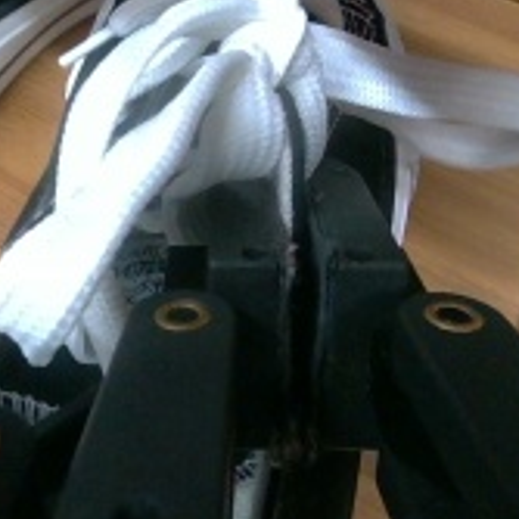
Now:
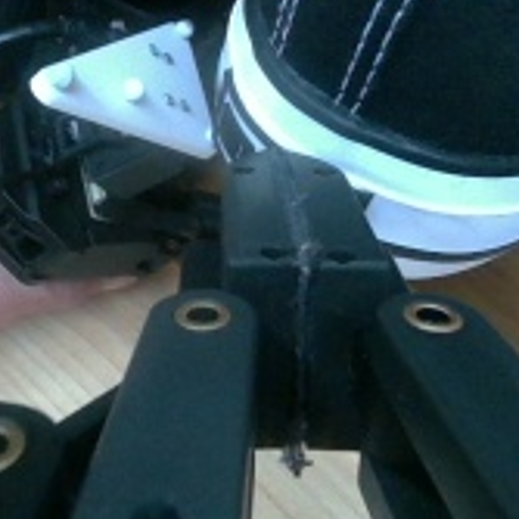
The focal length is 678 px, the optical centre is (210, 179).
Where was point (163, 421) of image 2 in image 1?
on the gripper
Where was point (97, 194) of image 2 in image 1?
out of view
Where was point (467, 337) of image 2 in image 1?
on the gripper
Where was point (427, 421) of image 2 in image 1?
on the gripper
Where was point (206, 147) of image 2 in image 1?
out of view
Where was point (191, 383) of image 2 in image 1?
on the gripper
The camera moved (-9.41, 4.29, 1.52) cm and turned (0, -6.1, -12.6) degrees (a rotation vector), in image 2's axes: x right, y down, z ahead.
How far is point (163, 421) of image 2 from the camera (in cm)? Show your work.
Same point in image 1: it moves with the camera, so can't triangulate
Depth ≈ 5.8 cm
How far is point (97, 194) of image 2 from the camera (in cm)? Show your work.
Same point in image 1: out of view, so can't triangulate
Depth ≈ 23.7 cm
